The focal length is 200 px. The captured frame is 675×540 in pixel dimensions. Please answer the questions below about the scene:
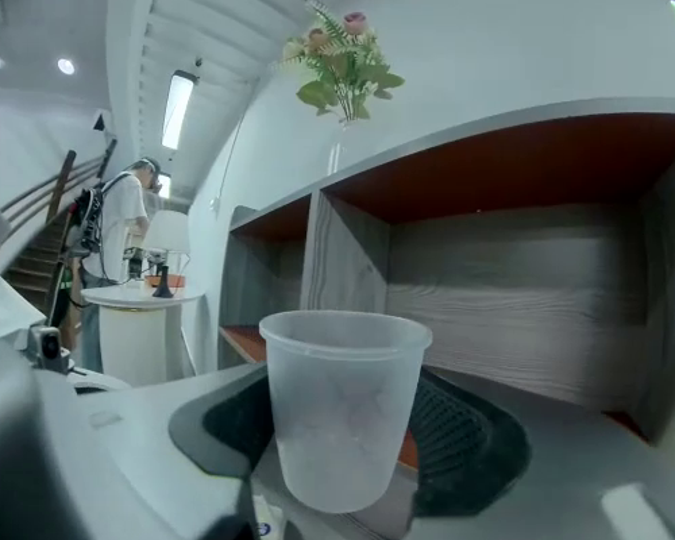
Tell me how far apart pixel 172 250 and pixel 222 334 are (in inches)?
23.11

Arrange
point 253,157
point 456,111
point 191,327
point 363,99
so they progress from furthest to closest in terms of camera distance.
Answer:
point 191,327 → point 253,157 → point 363,99 → point 456,111

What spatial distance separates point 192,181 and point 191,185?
151 mm

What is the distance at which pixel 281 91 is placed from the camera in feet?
2.469

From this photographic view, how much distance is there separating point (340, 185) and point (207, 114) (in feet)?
7.801

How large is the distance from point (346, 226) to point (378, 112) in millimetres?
257

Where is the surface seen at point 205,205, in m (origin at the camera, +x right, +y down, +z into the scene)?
(-1.159, -0.560, 1.588)

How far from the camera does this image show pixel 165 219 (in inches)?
27.27

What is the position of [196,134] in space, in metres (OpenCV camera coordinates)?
(-1.598, -1.513, 1.794)

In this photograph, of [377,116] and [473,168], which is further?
[377,116]

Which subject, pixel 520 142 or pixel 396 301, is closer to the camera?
pixel 520 142

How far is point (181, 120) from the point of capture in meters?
1.304

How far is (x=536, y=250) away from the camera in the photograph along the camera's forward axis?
0.148 metres

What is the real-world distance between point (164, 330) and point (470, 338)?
40.15 inches

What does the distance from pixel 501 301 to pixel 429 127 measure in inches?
9.63

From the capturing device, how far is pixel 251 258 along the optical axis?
438 mm

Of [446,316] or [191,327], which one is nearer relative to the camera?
[446,316]

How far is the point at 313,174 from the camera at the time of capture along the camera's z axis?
0.433 metres

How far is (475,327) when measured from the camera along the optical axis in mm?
184

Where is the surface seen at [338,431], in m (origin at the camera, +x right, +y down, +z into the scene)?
(0.000, 0.057, 0.061)

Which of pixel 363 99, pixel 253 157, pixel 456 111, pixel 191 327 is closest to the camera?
pixel 456 111

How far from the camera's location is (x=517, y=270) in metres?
0.160

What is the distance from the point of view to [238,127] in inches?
50.28
